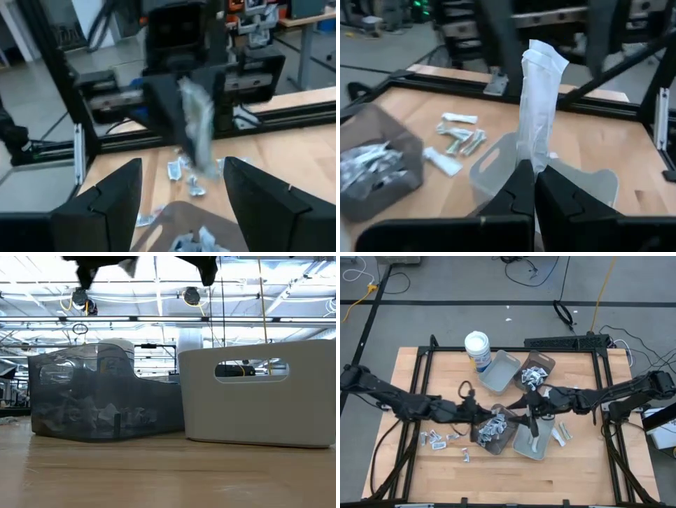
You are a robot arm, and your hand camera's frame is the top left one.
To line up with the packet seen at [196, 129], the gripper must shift right.
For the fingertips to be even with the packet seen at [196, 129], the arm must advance 6.2 cm.
